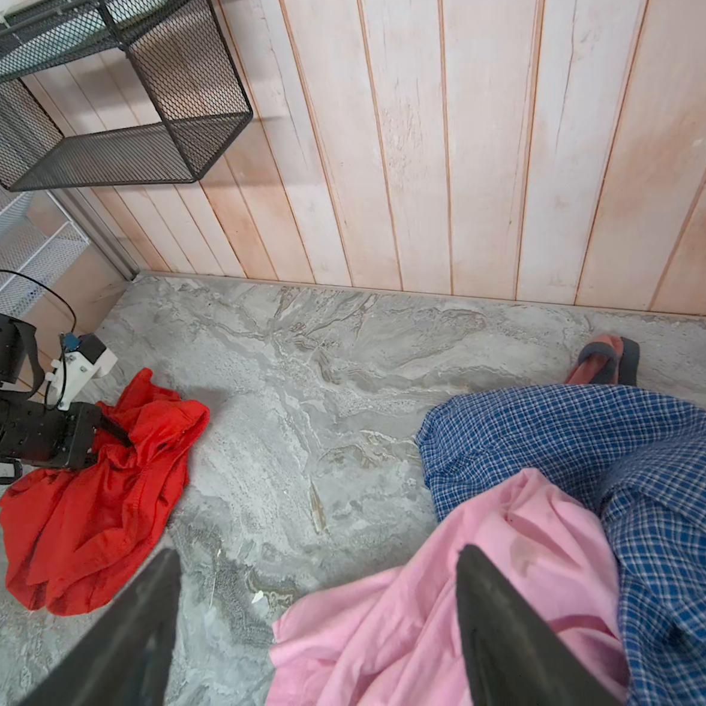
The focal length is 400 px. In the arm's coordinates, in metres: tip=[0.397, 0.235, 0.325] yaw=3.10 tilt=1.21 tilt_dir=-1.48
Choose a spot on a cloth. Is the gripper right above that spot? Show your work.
Cloth: pixel (82, 522)
Spot straight below the gripper: (425, 660)
Offset right in the image ≈ -0.344 m
Offset up in the image ≈ 0.125 m
Image right, in the arm's axes = (cos(yaw), sin(yaw)) = (cos(3.10), sin(3.10)) = (-0.999, 0.042)
Image up, in the arm's axes = (-sin(yaw), cos(yaw)) = (-0.042, -0.999)
Move = offset right × image right + offset up × image up = -0.344 × (-0.999, 0.042) + 0.125 × (-0.042, -0.999) = (0.338, -0.139) m
Target = tip + move = (0.397, 0.235) + (0.338, -0.139) = (0.735, 0.096) m
Length of the move = √(0.338² + (-0.139)²) = 0.365 m
Lined up (within 0.02 m)? 0.365 ≥ 0.02, so no
